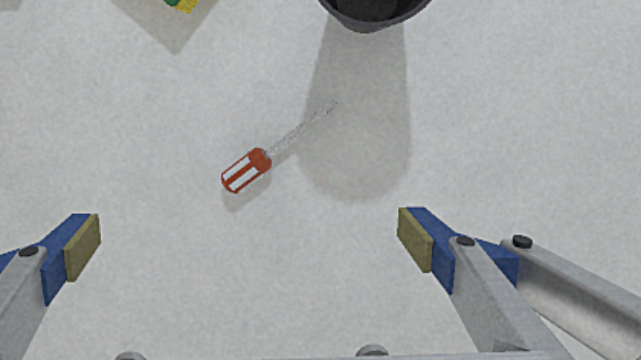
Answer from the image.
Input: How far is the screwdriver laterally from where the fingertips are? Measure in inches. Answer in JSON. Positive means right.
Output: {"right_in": 0.4}
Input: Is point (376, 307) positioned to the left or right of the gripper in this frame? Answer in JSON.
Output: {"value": "right"}
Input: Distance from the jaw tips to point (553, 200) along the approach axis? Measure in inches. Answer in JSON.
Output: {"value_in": 5.6}
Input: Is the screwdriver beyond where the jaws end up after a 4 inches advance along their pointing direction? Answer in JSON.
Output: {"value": true}
